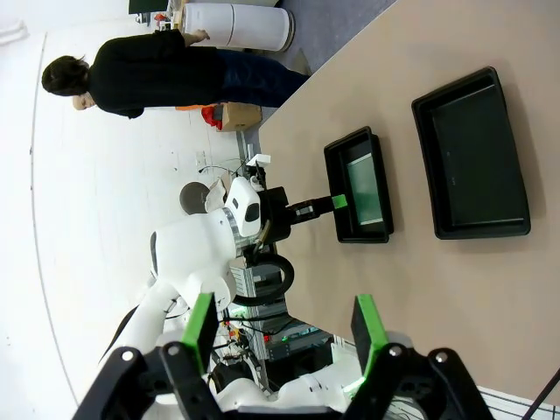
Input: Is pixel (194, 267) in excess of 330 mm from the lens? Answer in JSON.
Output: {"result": true}
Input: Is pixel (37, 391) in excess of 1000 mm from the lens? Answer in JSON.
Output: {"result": true}
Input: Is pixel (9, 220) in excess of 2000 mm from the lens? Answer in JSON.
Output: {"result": true}
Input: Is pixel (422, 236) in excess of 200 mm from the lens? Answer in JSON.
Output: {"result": true}
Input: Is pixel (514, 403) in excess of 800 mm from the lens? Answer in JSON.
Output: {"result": false}
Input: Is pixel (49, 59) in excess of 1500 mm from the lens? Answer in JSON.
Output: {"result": true}
